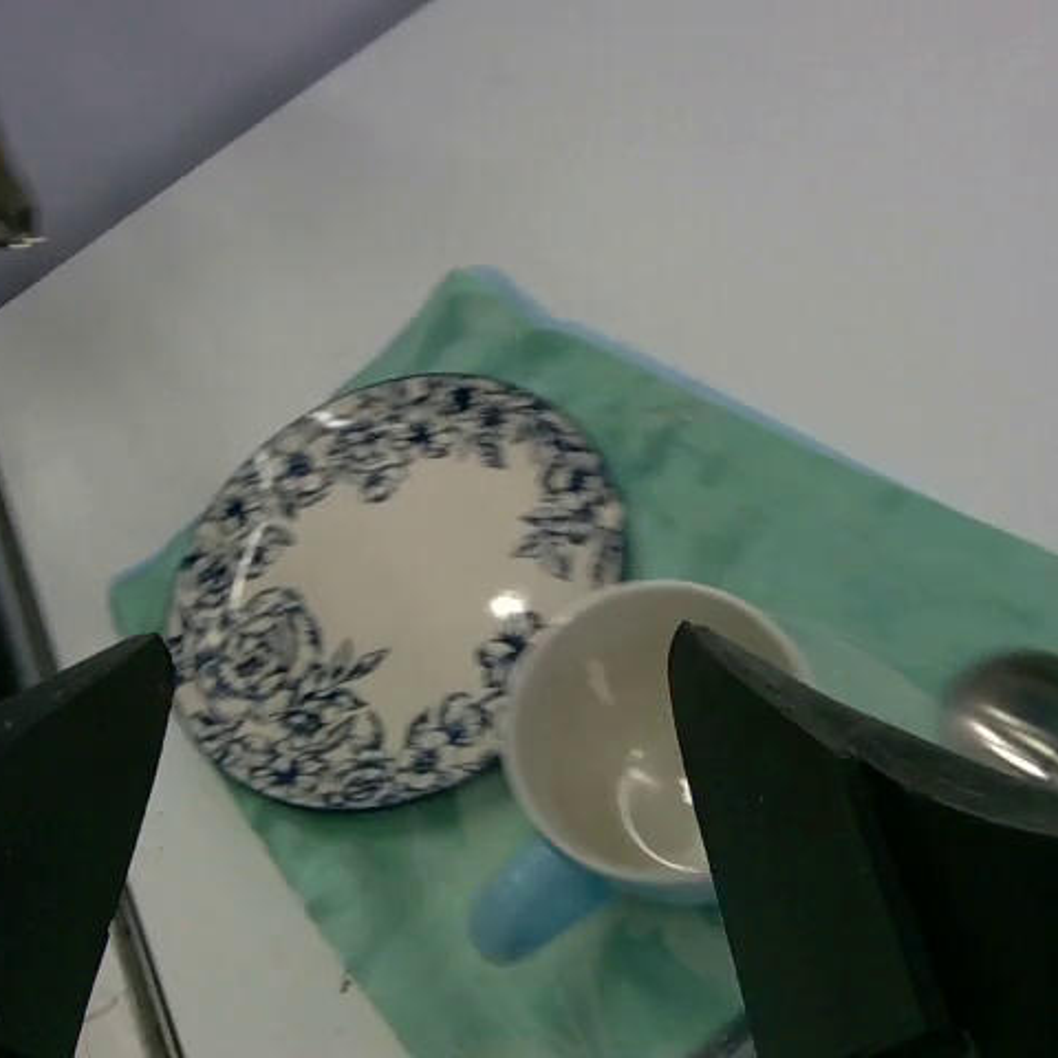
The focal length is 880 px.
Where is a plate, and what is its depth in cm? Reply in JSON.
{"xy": [373, 571], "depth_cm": 39.9}
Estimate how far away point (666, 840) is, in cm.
25.0
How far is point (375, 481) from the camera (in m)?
0.43
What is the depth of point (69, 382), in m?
0.58
